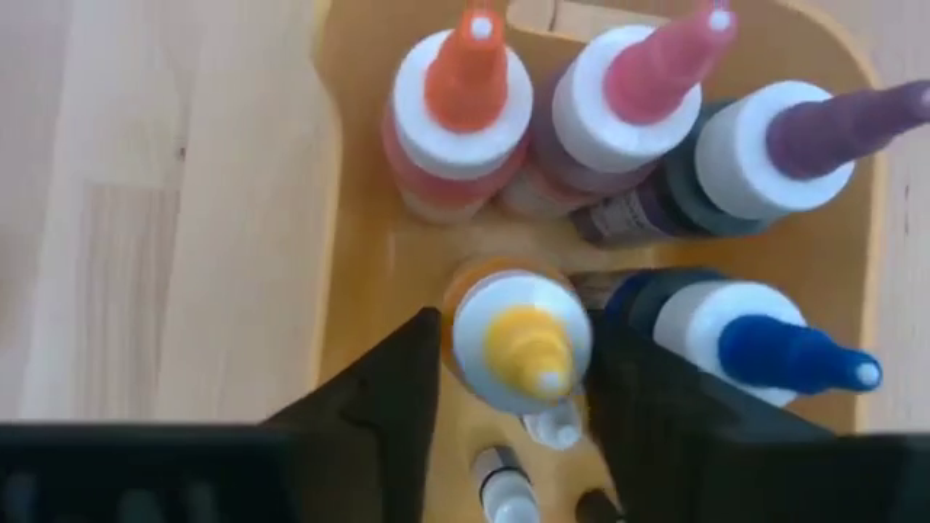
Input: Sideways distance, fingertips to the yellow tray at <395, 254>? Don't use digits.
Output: left by thirty-seven millimetres
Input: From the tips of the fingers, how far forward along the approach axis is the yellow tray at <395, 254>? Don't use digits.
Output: seventy-three millimetres
